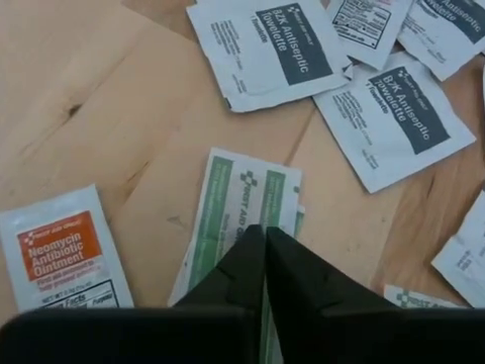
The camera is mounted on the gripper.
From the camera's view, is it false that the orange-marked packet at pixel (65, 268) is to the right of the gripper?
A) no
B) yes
B)
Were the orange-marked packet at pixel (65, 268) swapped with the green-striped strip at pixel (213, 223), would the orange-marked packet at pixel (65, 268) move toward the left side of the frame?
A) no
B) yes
A)
